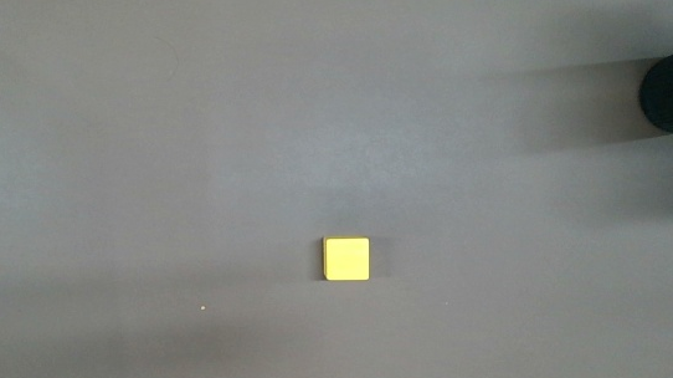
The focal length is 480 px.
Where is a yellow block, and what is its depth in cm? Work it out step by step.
Position in the image: (347, 258)
Opposite edges: (322, 258), (369, 258)
Span in pixels = 369 - 322 = 47 px
Actual span ≈ 5.5 cm
Depth = focal length * actual span / span in pixels = 480 * 5.5 / 47 = 56.2 cm
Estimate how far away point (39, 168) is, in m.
0.608
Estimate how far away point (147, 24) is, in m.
0.593
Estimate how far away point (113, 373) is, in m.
0.626
